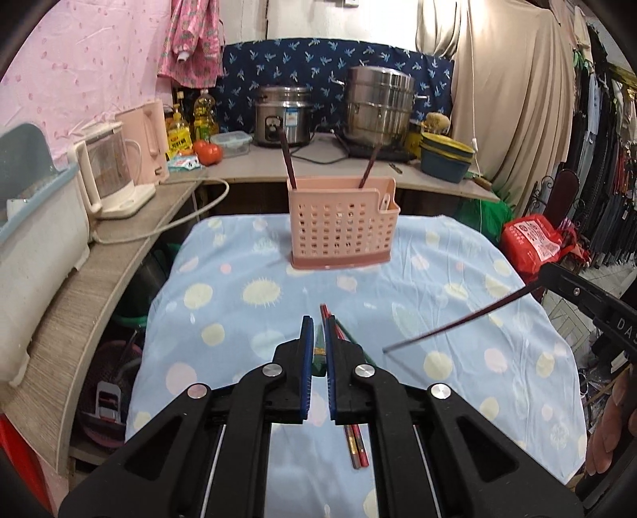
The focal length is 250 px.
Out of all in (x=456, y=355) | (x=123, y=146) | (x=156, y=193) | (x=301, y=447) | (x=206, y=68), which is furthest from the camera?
(x=206, y=68)

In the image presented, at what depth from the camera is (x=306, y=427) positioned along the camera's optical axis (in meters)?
0.226

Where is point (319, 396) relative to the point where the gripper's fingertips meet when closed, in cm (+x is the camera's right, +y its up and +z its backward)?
(0.1, -12.9, -12.7)

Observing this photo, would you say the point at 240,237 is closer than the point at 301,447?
No

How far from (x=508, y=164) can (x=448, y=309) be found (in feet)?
4.111

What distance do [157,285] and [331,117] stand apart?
3.618 feet

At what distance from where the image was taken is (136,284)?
19.78 inches

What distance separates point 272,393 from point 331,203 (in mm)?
319

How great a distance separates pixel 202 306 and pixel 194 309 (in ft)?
0.048

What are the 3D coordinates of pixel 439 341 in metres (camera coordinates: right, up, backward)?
(0.179, -0.123, -0.318)

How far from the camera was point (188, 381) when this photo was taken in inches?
9.82

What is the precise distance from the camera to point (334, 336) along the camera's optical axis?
10.2cm

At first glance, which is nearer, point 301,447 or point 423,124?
point 301,447

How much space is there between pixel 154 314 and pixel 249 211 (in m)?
0.602

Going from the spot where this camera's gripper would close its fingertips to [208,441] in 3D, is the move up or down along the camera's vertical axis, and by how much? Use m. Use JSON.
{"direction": "down", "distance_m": 0.018}

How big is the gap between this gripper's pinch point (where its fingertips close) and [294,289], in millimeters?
259

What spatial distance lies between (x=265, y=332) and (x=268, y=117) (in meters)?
0.827

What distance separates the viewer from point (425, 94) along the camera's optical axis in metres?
0.950

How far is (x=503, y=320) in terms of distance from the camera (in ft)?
1.082

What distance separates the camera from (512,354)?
279mm

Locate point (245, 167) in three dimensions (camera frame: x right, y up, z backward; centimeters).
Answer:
(-23.9, 29.5, -73.6)

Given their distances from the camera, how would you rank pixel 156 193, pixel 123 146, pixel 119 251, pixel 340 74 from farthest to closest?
pixel 340 74
pixel 156 193
pixel 123 146
pixel 119 251

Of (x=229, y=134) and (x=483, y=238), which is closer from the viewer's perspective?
(x=483, y=238)

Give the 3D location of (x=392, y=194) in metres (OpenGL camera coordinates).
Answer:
(0.133, 0.116, -0.420)

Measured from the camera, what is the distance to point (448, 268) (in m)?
0.440

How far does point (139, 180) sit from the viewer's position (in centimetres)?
51.5

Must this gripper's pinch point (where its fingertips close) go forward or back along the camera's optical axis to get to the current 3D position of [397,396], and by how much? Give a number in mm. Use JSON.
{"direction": "back", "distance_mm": 67}
